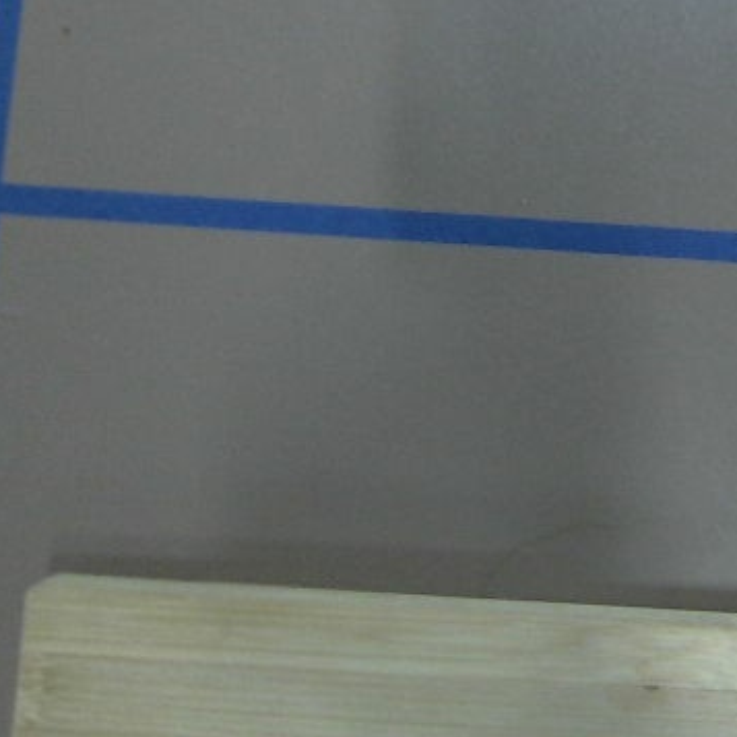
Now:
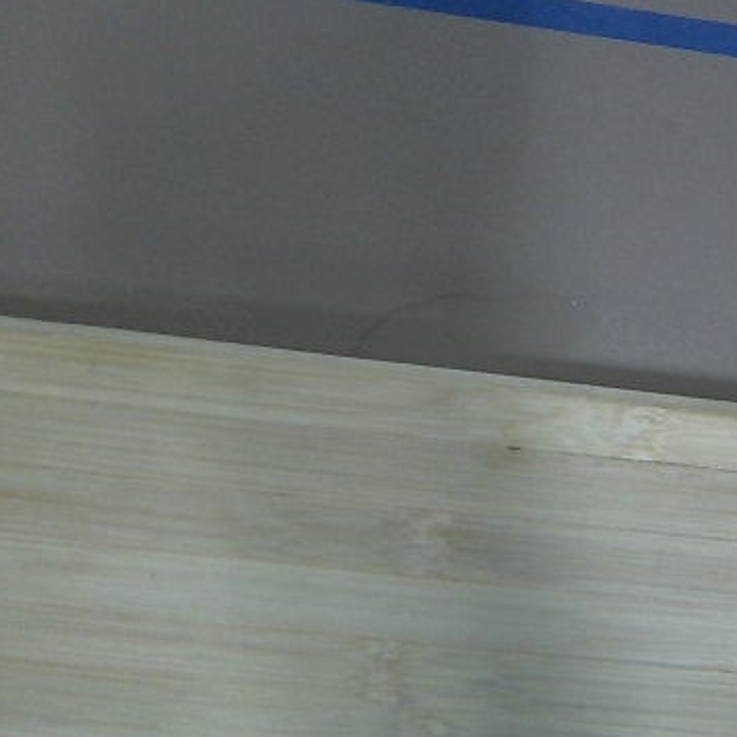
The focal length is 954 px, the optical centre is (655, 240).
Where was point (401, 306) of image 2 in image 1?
[527, 541]
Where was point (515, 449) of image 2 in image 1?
[650, 688]
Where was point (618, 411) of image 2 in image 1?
out of view
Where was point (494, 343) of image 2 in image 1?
[621, 574]
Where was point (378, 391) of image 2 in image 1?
[511, 635]
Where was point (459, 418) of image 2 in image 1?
[594, 658]
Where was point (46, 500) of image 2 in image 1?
out of view
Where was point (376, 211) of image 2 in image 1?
[499, 446]
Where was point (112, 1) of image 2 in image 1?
[246, 263]
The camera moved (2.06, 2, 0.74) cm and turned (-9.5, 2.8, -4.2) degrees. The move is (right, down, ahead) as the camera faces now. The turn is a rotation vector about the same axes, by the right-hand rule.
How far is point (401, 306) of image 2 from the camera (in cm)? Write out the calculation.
Same point in image 1: (527, 541)
Lens distortion: small
Corrected for the turn = (527, 541) rotated by (9.5, -2.8, 4.2) degrees = (469, 365)
Shift in x = 469 - 401 = 68 px
Pixels from centre = 469 - 655 = -186 px
Depth = (focal length · move right - pixels from centre · move ahead) / shift = (954 · 2.06 - (-186) · 0.74) / 68 = (1965.24 - (-137.64)) / 68 = 2102.88 / 68 = 30.9 cm
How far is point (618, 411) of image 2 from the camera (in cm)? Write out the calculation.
Same point in image 1: out of view, so can't triangulate
Estimated depth ≈ 30.1 cm
